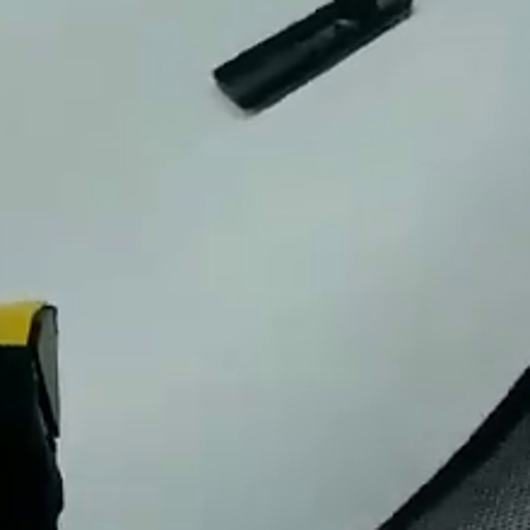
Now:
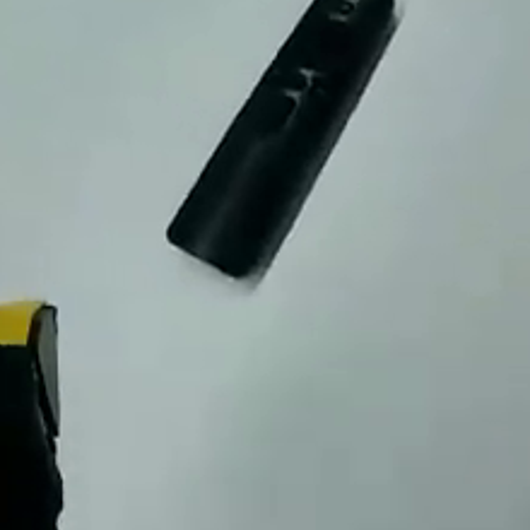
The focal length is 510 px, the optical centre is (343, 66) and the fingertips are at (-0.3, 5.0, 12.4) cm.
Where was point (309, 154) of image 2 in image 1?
[320, 61]
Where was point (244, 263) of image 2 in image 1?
[253, 101]
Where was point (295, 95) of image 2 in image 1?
[328, 30]
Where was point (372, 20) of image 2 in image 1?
[394, 7]
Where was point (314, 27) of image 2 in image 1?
out of view
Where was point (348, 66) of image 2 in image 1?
[367, 26]
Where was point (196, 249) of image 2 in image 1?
[228, 87]
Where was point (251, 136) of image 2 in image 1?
[291, 39]
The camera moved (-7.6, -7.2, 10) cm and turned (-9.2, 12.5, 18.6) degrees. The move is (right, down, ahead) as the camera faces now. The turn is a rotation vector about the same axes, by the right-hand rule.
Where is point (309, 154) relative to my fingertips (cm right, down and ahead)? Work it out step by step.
In image 1: (320, 61)
Lens distortion: small
Without the rotation = (320, 61) rotated by (9.2, -12.5, -18.6) degrees = (192, 4)
Parallax in y = 4 - 154 = -150 px
Pixels from centre = 4 - 66 = -62 px
Depth = (focal length * move down - pixels from centre * move ahead) / parallax = (510 * (-7.2) - (-62) * 10) / (-150) = (-3672 - (-620)) / (-150) = -3052 / (-150) = 20.3 cm
Right of the camera = (x - centre x) * depth / focal length = (309 - 343) * 20.3 / 510 = -1.4 cm
Down from the camera = (y - centre y) * depth / focal length = (154 - 66) * 20.3 / 510 = 3.5 cm
Offset = (right, down, depth) - fingertips = (-1.4, 3.5, 20.3) - (-0.3, 5.0, 12.4) = (-1.1, -1.5, 7.9) cm
Would closing now pinch that exact spot? no
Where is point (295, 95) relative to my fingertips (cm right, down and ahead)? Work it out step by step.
In image 1: (328, 30)
Lens distortion: small
Without the rotation = (328, 30) rotated by (9.2, -12.5, -18.6) degrees = (189, -30)
Parallax in y = -30 - 95 = -125 px
Pixels from centre = -30 - 66 = -96 px
Depth = (focal length * move down - pixels from centre * move ahead) / parallax = (510 * (-7.2) - (-96) * 10) / (-125) = (-3672 - (-960)) / (-125) = -2712 / (-125) = 21.7 cm
Right of the camera = (x - centre x) * depth / focal length = (295 - 343) * 21.7 / 510 = -2.0 cm
Down from the camera = (y - centre y) * depth / focal length = (95 - 66) * 21.7 / 510 = 1.2 cm
Offset = (right, down, depth) - fingertips = (-2.0, 1.2, 21.7) - (-0.3, 5.0, 12.4) = (-1.7, -3.8, 9.3) cm
Would closing now pinch that exact spot? no
